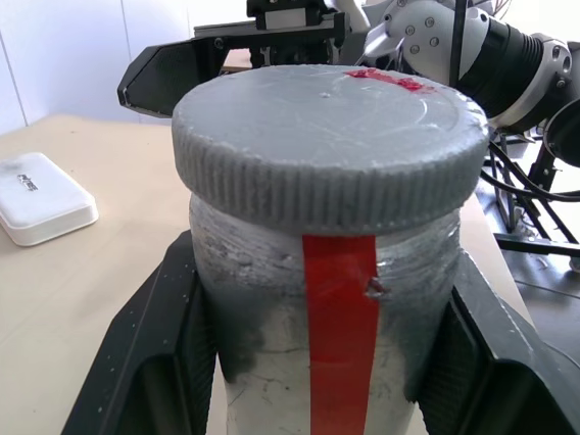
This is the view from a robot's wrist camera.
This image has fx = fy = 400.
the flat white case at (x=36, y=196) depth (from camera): 15.3 in
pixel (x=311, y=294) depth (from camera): 2.3 in
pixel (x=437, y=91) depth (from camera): 2.8 in
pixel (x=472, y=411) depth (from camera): 2.5 in
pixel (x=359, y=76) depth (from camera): 3.0 in
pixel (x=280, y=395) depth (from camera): 2.7 in
